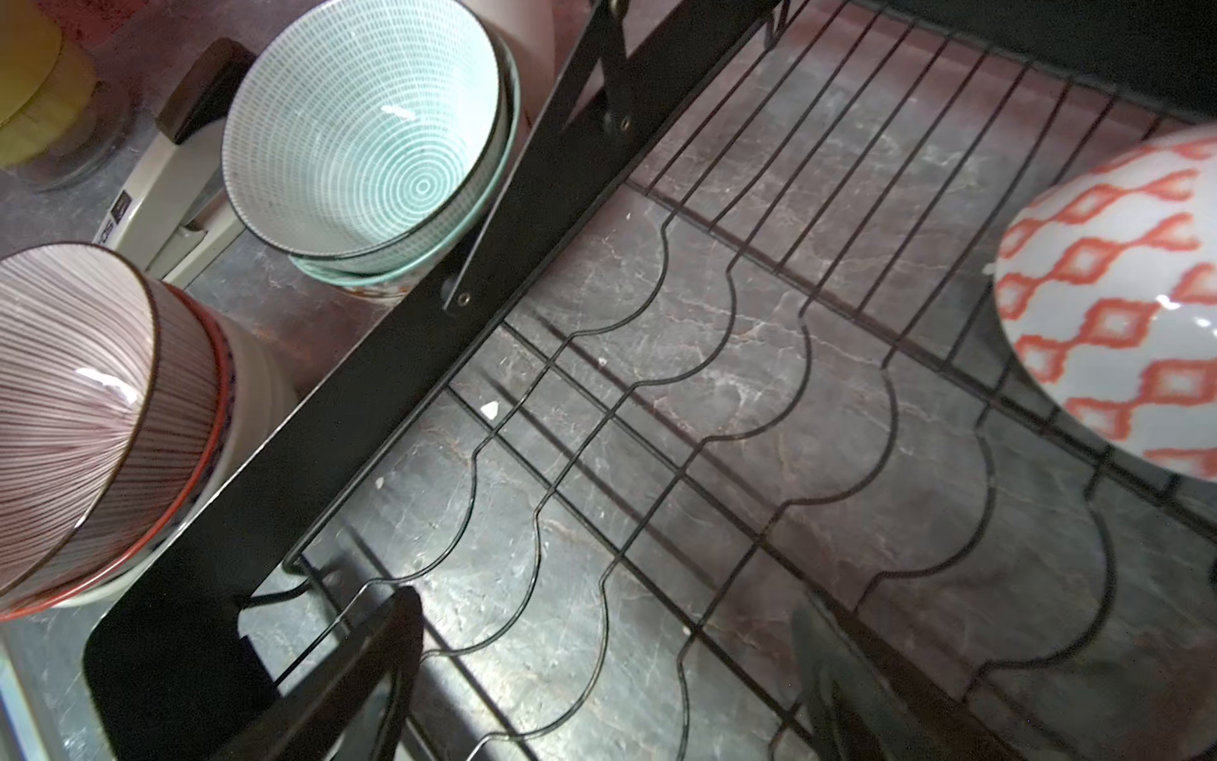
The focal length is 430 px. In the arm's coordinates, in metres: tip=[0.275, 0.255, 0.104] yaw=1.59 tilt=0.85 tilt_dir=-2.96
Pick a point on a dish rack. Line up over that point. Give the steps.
Dish rack: pixel (695, 405)
Going straight down, the gripper lands at: (636, 583)
Error right in the picture ≈ 0.029 m
Error up in the picture ≈ 0.069 m
Picture right, in the arm's axes = (cos(yaw), sin(yaw)) = (cos(1.59), sin(1.59)) = (-0.019, 1.000)
Picture up, in the arm's axes = (-sin(yaw), cos(yaw)) = (-1.000, -0.019)
Move = error right * picture right + error up * picture up = 0.029 * (-0.019, 1.000) + 0.069 * (-1.000, -0.019) = (-0.070, 0.028) m
Target = tip + move = (0.275, 0.255) + (-0.070, 0.028) = (0.205, 0.283) m
Length of the move = sqrt((-0.070)^2 + 0.028^2) = 0.075 m
Lined up to begin with (within 0.02 m)? 0.075 >= 0.02, so no
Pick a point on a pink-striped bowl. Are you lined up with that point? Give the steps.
Pink-striped bowl: pixel (108, 355)
Going straight down, the gripper lands at: (636, 583)
Error right in the picture ≈ -0.208 m
Error up in the picture ≈ 0.083 m
Picture right, in the arm's axes = (cos(yaw), sin(yaw)) = (cos(1.59), sin(1.59)) = (-0.019, 1.000)
Picture up, in the arm's axes = (-sin(yaw), cos(yaw)) = (-1.000, -0.019)
Move = error right * picture right + error up * picture up = -0.208 * (-0.019, 1.000) + 0.083 * (-1.000, -0.019) = (-0.079, -0.210) m
Target = tip + move = (0.275, 0.255) + (-0.079, -0.210) = (0.196, 0.045) m
Length of the move = sqrt((-0.079)^2 + (-0.210)^2) = 0.224 m
Lined up (within 0.02 m)? 0.224 >= 0.02, so no
